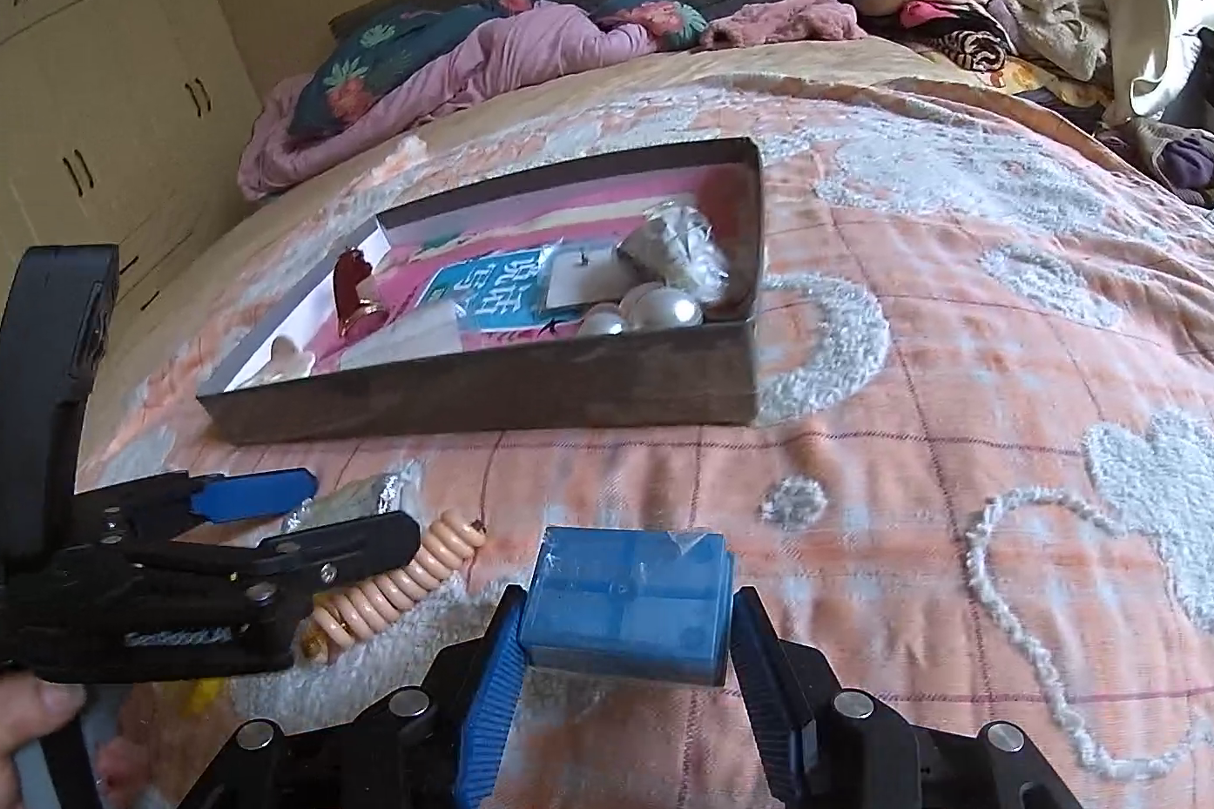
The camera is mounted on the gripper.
the small blue plastic box at (631,603) how wide
A rough figure will do.

4 cm.

What's the depth of the small blue plastic box at (631,603) in this frame? A rough figure will do.

10 cm.

